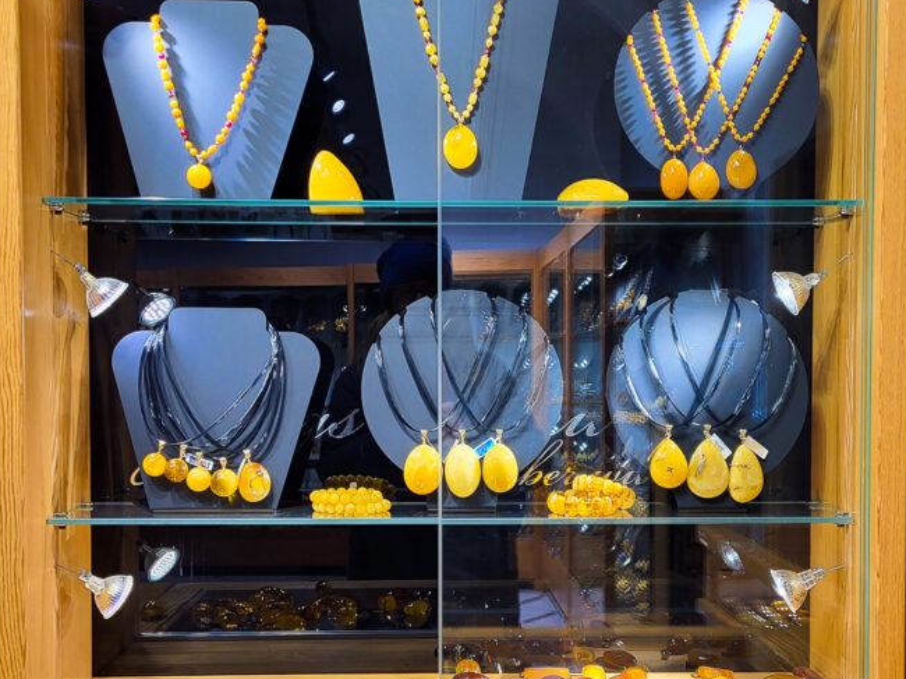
<question>Estimate depth: the beaded amber necklace located at x=459, y=131. Round it.</question>
<answer>about 1.2 meters</answer>
<question>Compute the depth of the glass shelf located at x=449, y=513 in camera coordinates. Round it.</question>
<answer>about 1.3 meters</answer>
<question>Find the depth of the dark gray display stand located at x=459, y=66. Round it.</question>
<answer>about 1.2 meters</answer>
<question>Taking depth into account, what's the distance between the dark gray display stand located at x=459, y=66 and the glass shelf located at x=449, y=513? Round it.</question>
<answer>about 0.5 meters</answer>
<question>Distance from the beaded amber necklace located at x=459, y=131 to the spot at x=608, y=540? Round it.</question>
<answer>about 0.5 meters</answer>
<question>The spot at x=757, y=442 — depth? Round it.</question>
<answer>about 1.3 meters</answer>
